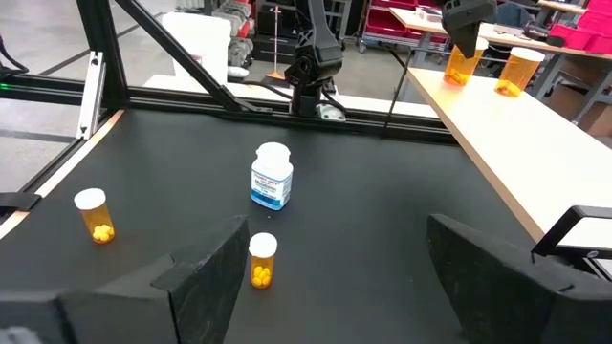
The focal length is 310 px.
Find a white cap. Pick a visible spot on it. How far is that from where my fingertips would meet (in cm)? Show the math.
Where the fingertips would meet: at (337, 225), depth ≈ 10.9 cm
White cap: at (264, 244), depth ≈ 30.5 cm
Forward = object depth − fingertip depth = 30.5 − 10.9 = 19.6 cm
Right of the fingertips ≈ -5.3 cm
Down from the fingertips ≈ 5.1 cm
Total distance = √(forward² + right² + down²) = √(19.6² + (-5.3)² + 5.1²) = 20.9 cm
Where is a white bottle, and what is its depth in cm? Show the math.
Location: (273, 167)
Opposite edges: (267, 206), (276, 142)
Apparent size = √((276 − 267)² + (206 − 142)²) = 65 px
Actual size ≈ 9.0 cm
Depth = focal length × actual size ÷ apparent size = 310 × 9.0 ÷ 65 = 42.9 cm
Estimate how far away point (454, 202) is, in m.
0.50
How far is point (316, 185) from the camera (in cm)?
48.2
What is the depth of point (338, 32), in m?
4.20
